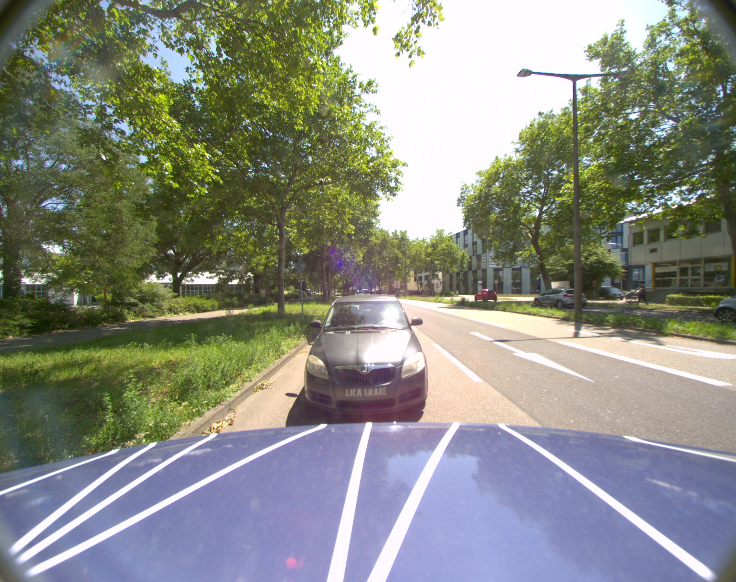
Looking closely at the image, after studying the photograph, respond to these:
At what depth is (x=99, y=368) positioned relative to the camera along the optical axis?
533cm

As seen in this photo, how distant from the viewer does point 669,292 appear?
2357 cm

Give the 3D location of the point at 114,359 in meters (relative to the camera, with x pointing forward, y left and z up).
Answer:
(5.71, 5.62, -1.46)

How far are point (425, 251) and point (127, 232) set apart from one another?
57048mm

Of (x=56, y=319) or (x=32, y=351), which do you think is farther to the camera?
(x=56, y=319)

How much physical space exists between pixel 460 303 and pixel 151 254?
2373 cm

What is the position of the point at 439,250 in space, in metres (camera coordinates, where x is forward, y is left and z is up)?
(58.13, -15.71, 9.81)

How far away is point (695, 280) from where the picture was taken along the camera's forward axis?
24780 mm

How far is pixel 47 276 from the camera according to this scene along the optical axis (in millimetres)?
15449

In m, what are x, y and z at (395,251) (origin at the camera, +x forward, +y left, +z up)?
(52.02, -5.21, 8.46)

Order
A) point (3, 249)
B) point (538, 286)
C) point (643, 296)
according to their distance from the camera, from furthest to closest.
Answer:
1. point (538, 286)
2. point (643, 296)
3. point (3, 249)

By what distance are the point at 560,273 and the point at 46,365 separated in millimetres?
46915

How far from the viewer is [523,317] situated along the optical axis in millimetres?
14238

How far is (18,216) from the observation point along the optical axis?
418 inches

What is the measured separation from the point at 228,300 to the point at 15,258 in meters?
11.7

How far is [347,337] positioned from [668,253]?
1410 inches

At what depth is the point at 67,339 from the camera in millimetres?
9122

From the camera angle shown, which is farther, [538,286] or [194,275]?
[538,286]

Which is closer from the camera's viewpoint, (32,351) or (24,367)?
(24,367)

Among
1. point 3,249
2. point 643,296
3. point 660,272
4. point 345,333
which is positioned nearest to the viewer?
point 345,333

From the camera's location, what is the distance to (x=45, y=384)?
4.30 m

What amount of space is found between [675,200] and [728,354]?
16874 mm

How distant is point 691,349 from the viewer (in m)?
6.57
